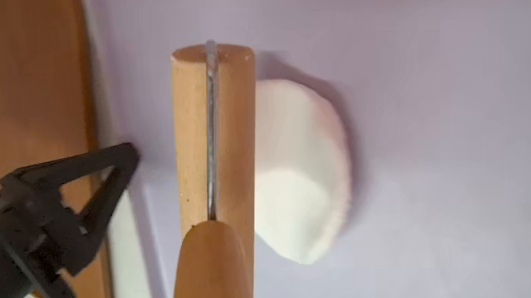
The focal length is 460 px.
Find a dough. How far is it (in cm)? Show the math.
Position in the image: (301, 144)
Edges: (303, 86), (303, 263)
Size in the image = 263 - 86 = 177 px
True size ≈ 9.8 cm
Distance = focal length × true size / size in the image = 460 × 9.8 / 177 = 25.5 cm
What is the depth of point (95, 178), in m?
0.365
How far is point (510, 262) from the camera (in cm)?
20.1
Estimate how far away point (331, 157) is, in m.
0.243
